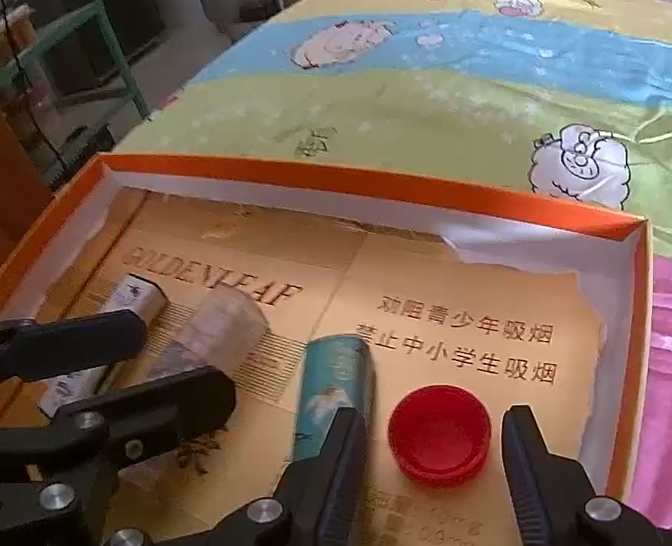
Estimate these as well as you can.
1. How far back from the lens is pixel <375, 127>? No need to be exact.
Approximately 26 cm.
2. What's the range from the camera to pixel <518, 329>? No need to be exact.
I'd estimate 15 cm.
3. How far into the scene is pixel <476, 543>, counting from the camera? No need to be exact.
Roughly 11 cm from the viewpoint.
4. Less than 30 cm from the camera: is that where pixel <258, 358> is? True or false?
True.
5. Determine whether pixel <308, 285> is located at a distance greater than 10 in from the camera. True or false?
False.
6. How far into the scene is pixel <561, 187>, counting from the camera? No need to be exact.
20 cm.
